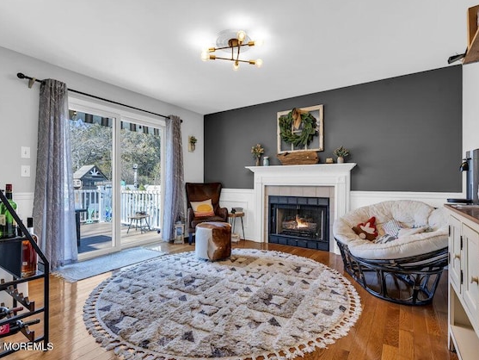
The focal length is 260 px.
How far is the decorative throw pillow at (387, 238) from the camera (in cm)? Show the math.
Opposite edges: (375, 243), (395, 235)
Physical span ≈ 25.3 cm
Apparent span = √((395 - 375)² + (243 - 235)²) = 22 px
Distance from the camera = focal length · physical span / apparent span = 260 · 25.3 / 22 = 299.0 cm
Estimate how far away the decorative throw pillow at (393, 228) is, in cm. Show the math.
Opposite edges: (382, 227), (401, 227)
Physical span ≈ 23.1 cm
Apparent span = 401 - 382 = 19 px
Distance from the camera = focal length · physical span / apparent span = 260 · 23.1 / 19 = 316.1 cm
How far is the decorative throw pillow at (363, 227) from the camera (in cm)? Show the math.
Opposite edges: (352, 229), (375, 217)
Physical span ≈ 32.6 cm
Apparent span = √((375 - 352)² + (229 - 217)²) = 26 px
Distance from the camera = focal length · physical span / apparent span = 260 · 32.6 / 26 = 326.0 cm
